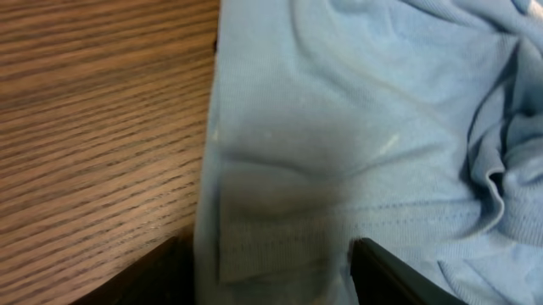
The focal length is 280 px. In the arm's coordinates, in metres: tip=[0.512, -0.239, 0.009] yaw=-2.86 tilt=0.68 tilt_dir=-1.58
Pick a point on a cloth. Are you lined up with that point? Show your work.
Cloth: at (374, 144)
Going straight down, the gripper lands at: (268, 252)
Error right in the image ≈ 0.038 m
Error up in the image ≈ 0.038 m
Image right, in the arm's axes = (cos(yaw), sin(yaw)) = (cos(-2.86), sin(-2.86)) = (-0.961, -0.278)
Image up, in the arm's axes = (-sin(yaw), cos(yaw)) = (0.278, -0.961)
Move = error right × image right + error up × image up = 0.038 × (-0.961, -0.278) + 0.038 × (0.278, -0.961) = (-0.026, -0.047) m
Goal = tip + move = (0.512, -0.239) + (-0.026, -0.047) = (0.486, -0.286) m
Distance to move = √((-0.026)² + (-0.047)²) = 0.054 m
Lined up (within 0.02 m)? 0.054 ≥ 0.02, so no
